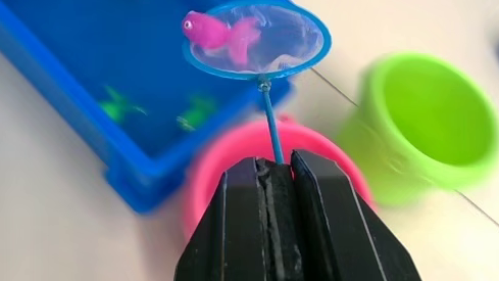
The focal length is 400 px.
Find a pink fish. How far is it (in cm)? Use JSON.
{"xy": [204, 30], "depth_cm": 21.0}
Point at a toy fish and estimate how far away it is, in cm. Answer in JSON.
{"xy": [204, 106], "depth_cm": 32.6}
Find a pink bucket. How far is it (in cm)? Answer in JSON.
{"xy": [215, 165], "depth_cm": 25.7}
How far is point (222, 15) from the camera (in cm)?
22.2
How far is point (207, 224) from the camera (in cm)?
6.7
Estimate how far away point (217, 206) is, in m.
0.068
